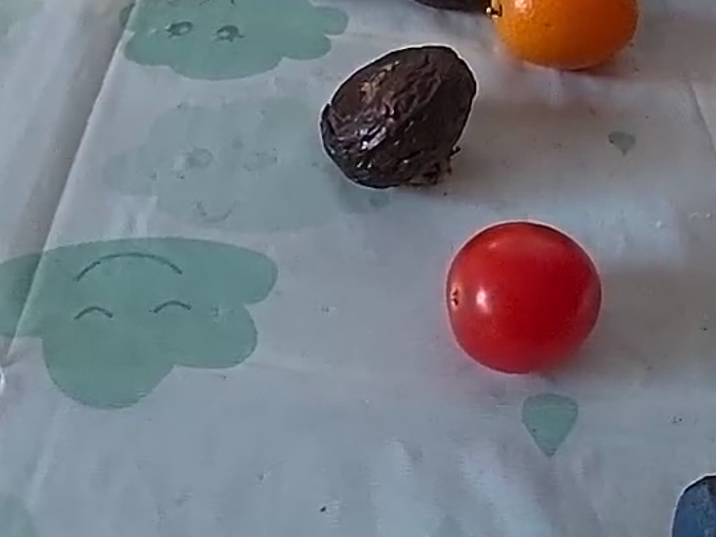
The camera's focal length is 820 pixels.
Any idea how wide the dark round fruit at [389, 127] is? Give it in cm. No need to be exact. 3 cm
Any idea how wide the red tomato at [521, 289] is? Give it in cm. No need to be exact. 3 cm
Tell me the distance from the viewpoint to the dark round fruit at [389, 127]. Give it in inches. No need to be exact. 7 in
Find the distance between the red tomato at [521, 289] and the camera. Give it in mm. 151 mm
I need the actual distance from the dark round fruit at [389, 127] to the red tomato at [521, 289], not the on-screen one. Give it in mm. 48 mm
